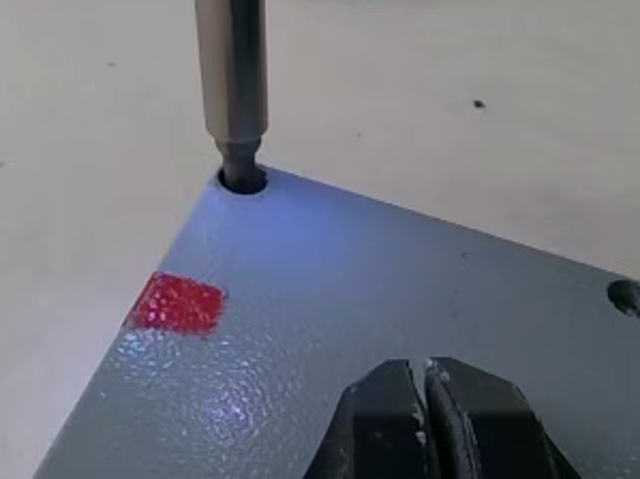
Along the camera's viewing axis, the lid at pixel (360, 291) is 0.119 m out.
Between the surface at (225, 398) and the surface at (75, 229), the object deeper in the scene is the surface at (75, 229).
The surface at (247, 462) lies at roughly 0.100 m from the camera.
Measured from the camera, the closer of the surface at (75, 272) and the surface at (354, 144) is the surface at (75, 272).
The distance separating the lid at pixel (360, 291) and the surface at (75, 272) is roughly 0.087 m.
